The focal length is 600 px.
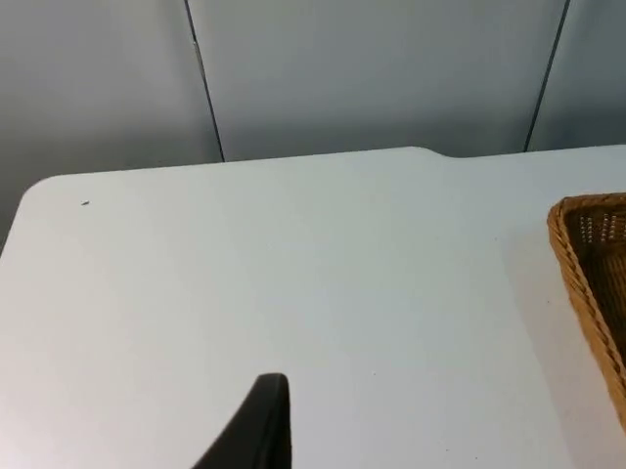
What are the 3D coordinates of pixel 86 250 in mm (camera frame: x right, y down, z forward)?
(-252, 6, 661)

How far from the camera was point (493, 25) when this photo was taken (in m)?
0.674

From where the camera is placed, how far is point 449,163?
72.1 centimetres

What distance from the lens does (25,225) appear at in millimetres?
693

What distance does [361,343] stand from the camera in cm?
56.5

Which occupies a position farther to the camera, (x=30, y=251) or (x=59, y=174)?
(x=59, y=174)

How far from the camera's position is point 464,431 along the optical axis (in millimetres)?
503

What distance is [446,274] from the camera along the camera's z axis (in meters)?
0.612

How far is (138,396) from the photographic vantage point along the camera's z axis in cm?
53.9

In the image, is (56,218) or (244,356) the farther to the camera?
(56,218)

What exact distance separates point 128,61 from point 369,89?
0.283 meters

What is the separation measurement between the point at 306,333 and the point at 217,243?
15.5cm

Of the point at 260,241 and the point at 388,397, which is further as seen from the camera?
the point at 260,241

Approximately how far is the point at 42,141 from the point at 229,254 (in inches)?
12.74

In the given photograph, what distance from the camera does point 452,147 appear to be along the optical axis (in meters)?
0.804

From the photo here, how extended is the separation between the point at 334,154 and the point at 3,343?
0.417m

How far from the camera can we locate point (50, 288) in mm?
628

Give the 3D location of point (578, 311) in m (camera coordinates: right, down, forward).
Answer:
(0.234, 0.059, 0.541)

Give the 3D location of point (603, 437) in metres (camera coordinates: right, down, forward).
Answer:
(0.233, 0.157, 0.493)

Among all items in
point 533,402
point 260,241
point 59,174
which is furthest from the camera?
point 59,174

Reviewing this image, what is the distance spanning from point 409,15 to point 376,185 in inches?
7.44

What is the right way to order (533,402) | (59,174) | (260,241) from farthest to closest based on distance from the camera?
(59,174)
(260,241)
(533,402)

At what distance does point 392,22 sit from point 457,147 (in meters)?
0.207
